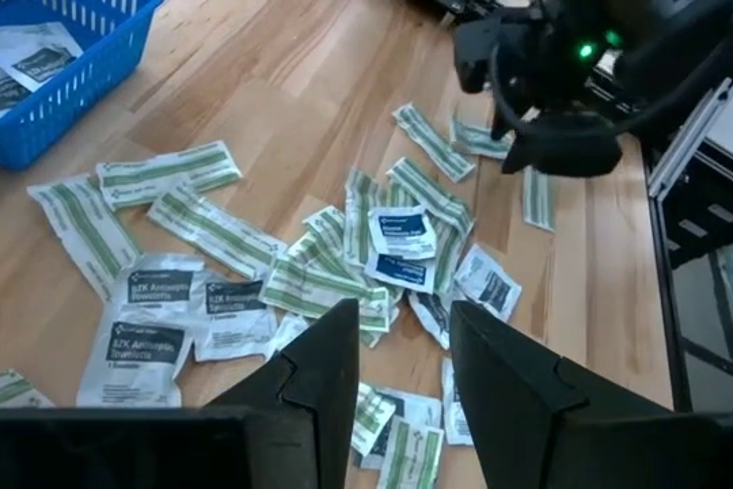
What's the biggest dimension of the pale green-and-white strip packet located at (x=98, y=243) (m)? Leave out the unit.

0.067

How far is the pale green-and-white strip packet located at (x=98, y=243) from where the picture was taken (m)? Leave out the unit.

0.254

